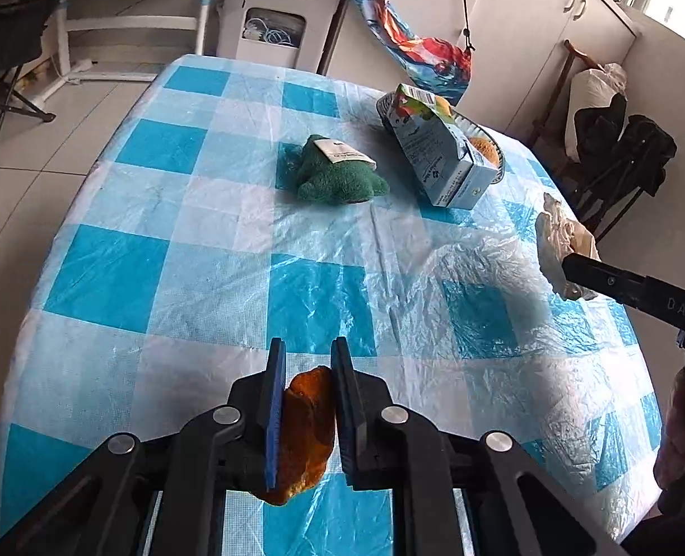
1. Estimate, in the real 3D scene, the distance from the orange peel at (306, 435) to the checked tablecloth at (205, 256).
About 0.109 metres
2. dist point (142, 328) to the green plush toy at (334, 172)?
About 0.140 metres
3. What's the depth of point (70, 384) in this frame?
About 0.105 metres
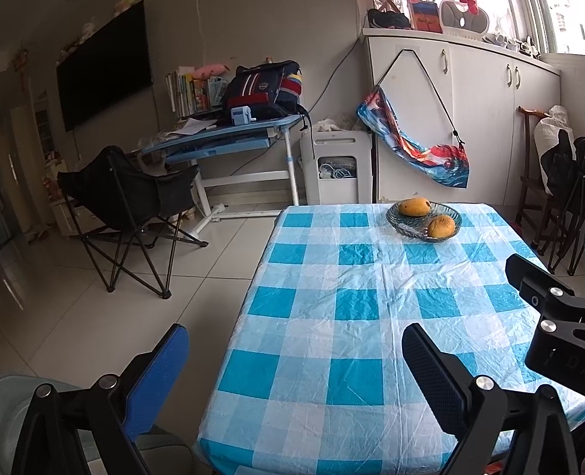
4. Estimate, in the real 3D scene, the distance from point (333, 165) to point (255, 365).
About 1.201 metres
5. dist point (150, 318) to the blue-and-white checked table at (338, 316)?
About 0.925 metres
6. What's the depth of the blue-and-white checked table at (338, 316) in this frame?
About 0.307 metres
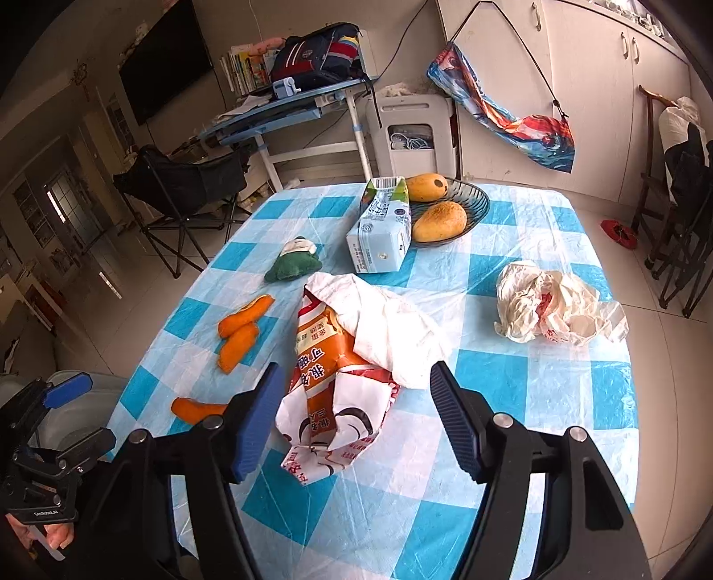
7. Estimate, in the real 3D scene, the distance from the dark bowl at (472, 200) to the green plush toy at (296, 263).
About 0.220 metres
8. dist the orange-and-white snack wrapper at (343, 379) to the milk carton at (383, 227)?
About 0.133 metres
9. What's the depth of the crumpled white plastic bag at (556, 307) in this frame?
About 0.160 metres
